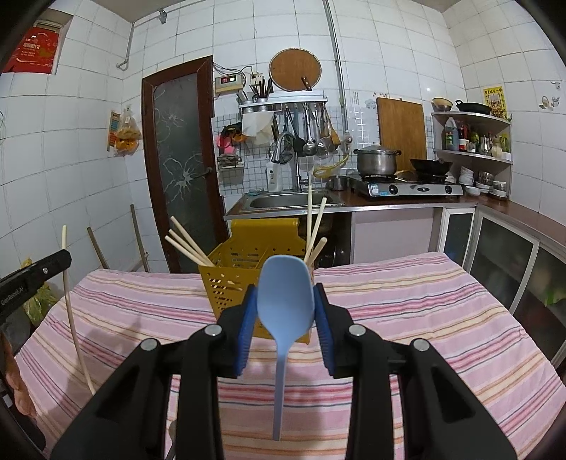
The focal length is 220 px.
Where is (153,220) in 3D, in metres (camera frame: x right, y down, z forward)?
(-1.127, -0.098, 1.649)

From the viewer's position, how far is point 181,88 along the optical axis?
4.226 feet

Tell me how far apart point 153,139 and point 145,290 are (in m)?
1.511

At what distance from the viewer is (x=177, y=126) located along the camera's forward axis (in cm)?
139.9

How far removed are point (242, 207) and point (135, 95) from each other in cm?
146.8

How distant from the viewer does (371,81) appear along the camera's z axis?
1.262 meters

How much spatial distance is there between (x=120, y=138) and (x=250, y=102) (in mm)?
1087

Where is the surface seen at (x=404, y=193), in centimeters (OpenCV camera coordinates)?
(65.1, -20.8, 103.7)

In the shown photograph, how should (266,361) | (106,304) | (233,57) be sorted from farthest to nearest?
(233,57)
(106,304)
(266,361)

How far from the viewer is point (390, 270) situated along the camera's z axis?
42.8 cm

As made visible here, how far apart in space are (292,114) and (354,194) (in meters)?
0.672

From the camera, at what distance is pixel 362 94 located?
1301 millimetres

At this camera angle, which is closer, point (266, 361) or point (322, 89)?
point (266, 361)

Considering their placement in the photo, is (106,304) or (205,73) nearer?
(106,304)

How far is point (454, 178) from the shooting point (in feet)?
4.540

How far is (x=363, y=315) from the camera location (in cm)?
32.4

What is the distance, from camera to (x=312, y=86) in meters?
1.285

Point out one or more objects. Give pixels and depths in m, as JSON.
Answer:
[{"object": "blue spoon", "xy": [285, 311], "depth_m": 0.106}, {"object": "striped table", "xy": [407, 304], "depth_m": 0.325}, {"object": "yellow holder", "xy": [234, 280], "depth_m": 0.278}]
